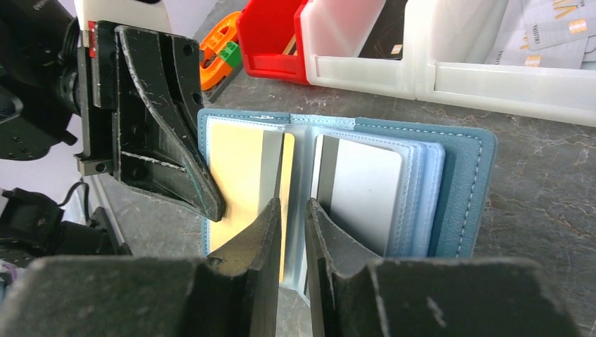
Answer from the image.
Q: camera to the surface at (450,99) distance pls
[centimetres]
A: 21.2
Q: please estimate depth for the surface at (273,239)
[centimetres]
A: 9.8
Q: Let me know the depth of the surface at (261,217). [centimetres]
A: 11.5
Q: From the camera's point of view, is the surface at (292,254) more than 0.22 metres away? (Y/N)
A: N
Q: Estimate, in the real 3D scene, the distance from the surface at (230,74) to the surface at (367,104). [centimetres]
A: 25.9
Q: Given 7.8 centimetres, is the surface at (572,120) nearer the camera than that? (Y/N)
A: N
